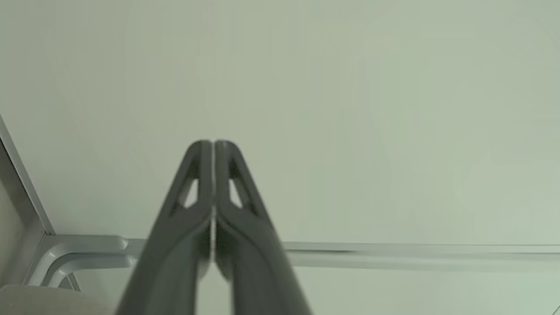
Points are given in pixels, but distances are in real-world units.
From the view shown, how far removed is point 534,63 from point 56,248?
35.78 inches

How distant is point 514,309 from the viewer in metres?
1.05

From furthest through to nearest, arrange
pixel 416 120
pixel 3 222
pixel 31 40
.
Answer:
1. pixel 3 222
2. pixel 416 120
3. pixel 31 40

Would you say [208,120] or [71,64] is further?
[208,120]

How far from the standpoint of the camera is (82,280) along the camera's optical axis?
97.1cm

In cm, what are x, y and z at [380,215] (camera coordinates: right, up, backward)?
(18.5, -10.6, -84.1)

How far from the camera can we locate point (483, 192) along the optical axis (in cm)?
80.0

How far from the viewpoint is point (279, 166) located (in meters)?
0.75

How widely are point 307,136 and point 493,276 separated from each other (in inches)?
21.49

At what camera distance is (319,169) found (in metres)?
0.75

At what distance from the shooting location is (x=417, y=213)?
2.748 feet

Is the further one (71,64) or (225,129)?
(225,129)

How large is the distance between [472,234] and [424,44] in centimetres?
44.9

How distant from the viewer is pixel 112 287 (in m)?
0.99

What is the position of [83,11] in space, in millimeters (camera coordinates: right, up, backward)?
(-266, 202, -528)

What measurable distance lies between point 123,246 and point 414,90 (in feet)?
2.11

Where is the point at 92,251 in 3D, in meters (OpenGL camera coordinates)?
(-0.403, -0.206, -0.868)

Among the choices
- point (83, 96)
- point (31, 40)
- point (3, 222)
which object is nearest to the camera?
point (31, 40)

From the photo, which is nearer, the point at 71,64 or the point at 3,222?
the point at 71,64

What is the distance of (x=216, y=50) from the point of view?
1.919 feet

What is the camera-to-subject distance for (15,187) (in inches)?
32.37

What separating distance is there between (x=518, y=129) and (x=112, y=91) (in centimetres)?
62.5

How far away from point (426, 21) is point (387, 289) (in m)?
0.63
